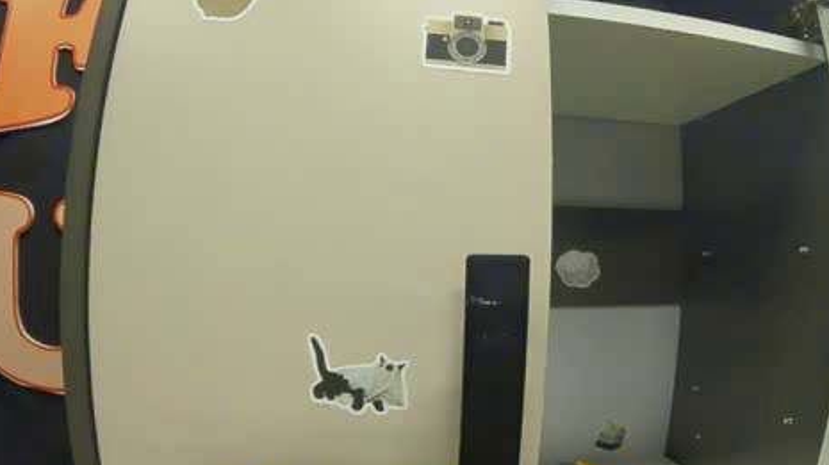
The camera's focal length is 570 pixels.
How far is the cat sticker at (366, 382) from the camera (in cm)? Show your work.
Actual size: about 4.8 cm
Endpoints: (315, 368), (406, 394)
Size in pixels = sqrt((406 - 315)^2 + (394 - 368)^2) = 95 px
Depth = focal length * actual size / size in pixels = 570 * 4.8 / 95 = 28.8 cm
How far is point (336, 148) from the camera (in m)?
0.286
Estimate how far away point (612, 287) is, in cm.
59.6
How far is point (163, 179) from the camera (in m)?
0.279
